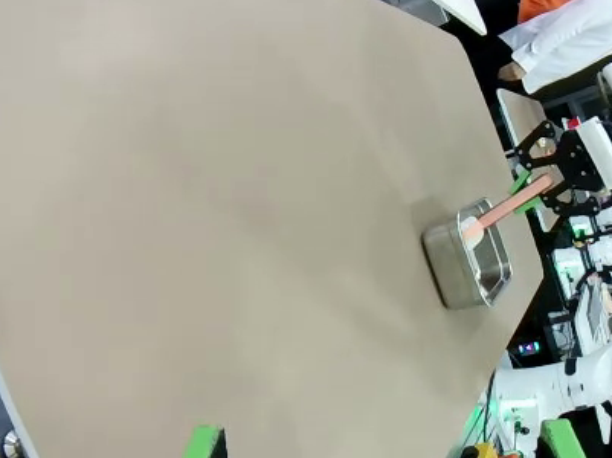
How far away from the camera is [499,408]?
1086 mm

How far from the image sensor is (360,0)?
0.769m

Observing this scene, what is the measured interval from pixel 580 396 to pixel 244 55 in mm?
957

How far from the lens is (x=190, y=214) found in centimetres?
37.5

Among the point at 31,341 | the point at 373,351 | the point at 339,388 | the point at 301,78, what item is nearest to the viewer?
the point at 31,341

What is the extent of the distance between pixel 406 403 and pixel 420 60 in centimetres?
61.0

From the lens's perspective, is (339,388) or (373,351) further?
(373,351)

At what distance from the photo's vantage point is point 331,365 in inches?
17.72

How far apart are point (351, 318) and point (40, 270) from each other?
29.5 centimetres

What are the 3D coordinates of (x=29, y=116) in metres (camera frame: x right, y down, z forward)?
(-0.161, -0.067, 0.291)

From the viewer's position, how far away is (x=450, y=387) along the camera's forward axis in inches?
24.38

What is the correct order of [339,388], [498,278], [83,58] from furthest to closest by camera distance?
[498,278] > [339,388] > [83,58]

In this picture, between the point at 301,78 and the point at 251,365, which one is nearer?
the point at 251,365

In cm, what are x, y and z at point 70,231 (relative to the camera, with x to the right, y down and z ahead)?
(-13.3, -0.1, 29.5)

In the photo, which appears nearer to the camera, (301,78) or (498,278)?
(301,78)

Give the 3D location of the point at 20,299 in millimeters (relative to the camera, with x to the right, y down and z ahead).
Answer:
(-147, 33, 257)

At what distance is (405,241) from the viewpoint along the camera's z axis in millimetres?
637

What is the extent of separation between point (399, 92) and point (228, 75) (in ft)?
1.258

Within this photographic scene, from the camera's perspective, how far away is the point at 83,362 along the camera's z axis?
275 mm

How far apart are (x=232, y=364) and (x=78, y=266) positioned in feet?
0.413

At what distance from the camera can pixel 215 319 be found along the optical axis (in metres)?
0.365

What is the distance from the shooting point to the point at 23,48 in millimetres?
298

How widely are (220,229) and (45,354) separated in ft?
0.550
